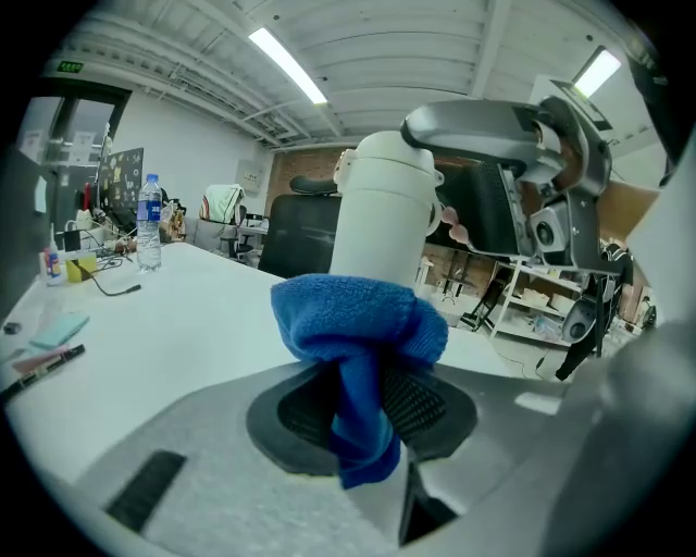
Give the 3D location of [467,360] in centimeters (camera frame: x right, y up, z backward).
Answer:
(16.9, -12.7, -20.0)

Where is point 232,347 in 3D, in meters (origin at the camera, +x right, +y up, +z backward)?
(-0.137, -0.083, -0.154)

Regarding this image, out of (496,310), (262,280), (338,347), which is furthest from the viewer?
(496,310)

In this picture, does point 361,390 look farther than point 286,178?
No

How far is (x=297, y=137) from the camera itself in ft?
8.65

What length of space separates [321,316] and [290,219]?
0.86 meters

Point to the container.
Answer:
(377, 208)

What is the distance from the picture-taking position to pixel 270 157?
2.87m

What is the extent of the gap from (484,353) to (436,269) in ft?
8.02

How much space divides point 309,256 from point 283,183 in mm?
3055

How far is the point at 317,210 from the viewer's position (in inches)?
30.73

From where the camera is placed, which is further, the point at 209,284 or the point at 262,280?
the point at 262,280

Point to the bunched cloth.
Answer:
(358, 325)

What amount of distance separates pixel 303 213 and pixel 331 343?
833 millimetres

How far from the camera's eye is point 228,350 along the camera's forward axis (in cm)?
14.8

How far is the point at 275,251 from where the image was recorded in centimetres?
81.8

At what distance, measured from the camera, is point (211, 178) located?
2038mm

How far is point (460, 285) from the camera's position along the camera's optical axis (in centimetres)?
212.9

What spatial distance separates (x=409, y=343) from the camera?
3.17 inches
